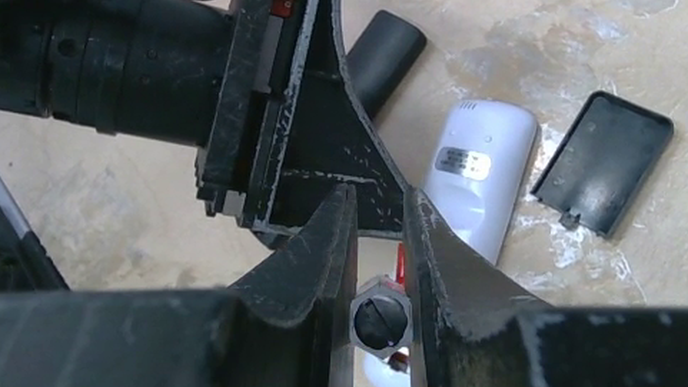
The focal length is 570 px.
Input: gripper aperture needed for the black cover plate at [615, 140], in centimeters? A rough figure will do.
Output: Approx. 4 cm
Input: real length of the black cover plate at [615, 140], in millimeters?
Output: Approx. 60 mm
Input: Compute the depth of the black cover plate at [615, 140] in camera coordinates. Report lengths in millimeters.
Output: Approx. 241 mm
